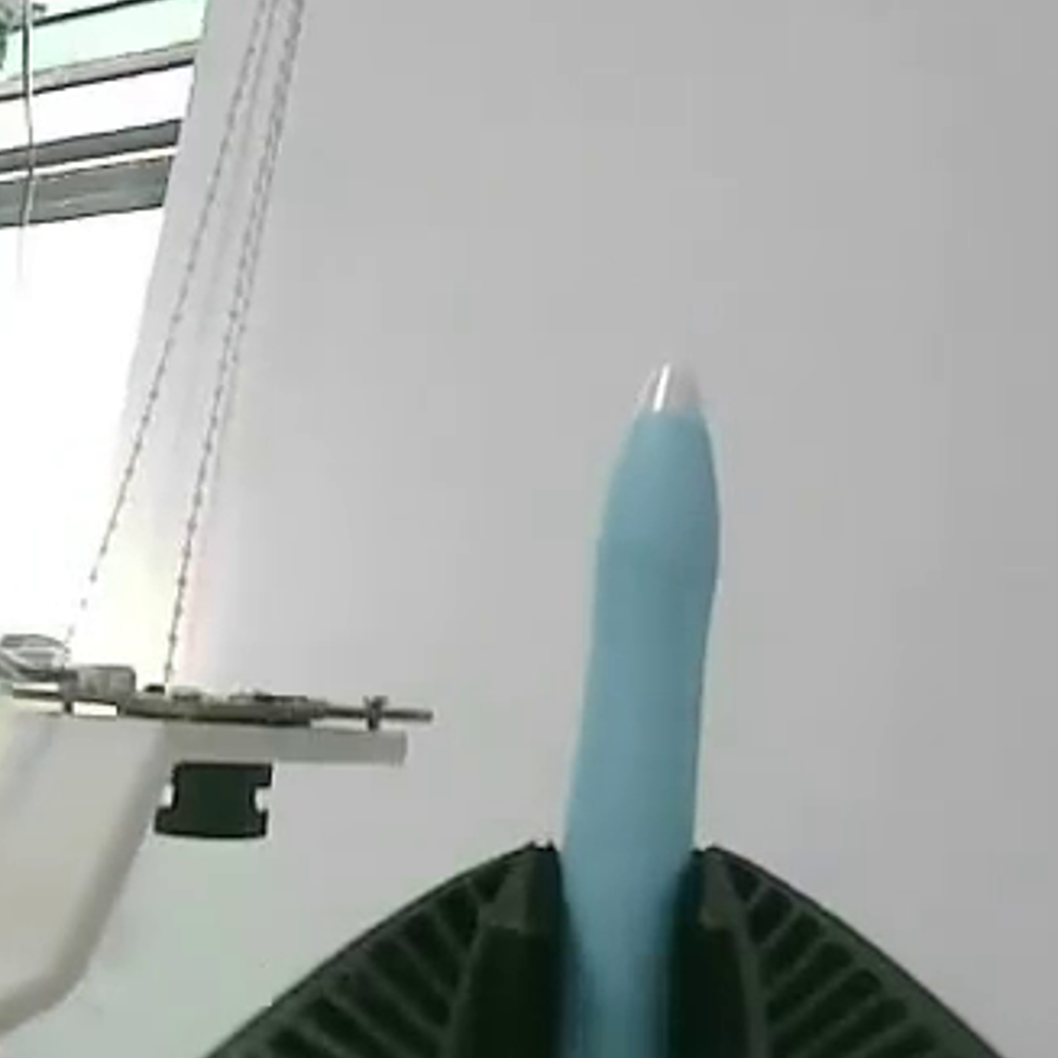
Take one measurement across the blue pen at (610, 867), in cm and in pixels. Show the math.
Physical size ≈ 1.1 cm
Opposite edges: (558, 863), (686, 875)
Size in the image = √((686 − 558)² + (875 − 863)²) = 129 px
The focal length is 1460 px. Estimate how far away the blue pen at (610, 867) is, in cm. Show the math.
Distance = focal length × physical size / size in the image = 1460 × 1.1 / 129 = 12.4 cm
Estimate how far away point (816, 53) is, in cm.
54.3
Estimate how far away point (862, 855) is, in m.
0.481
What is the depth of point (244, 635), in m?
0.634
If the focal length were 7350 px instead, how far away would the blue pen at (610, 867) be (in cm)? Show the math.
Distance = focal length × physical size / size in the image = 7350 × 1.1 / 129 = 62.7 cm
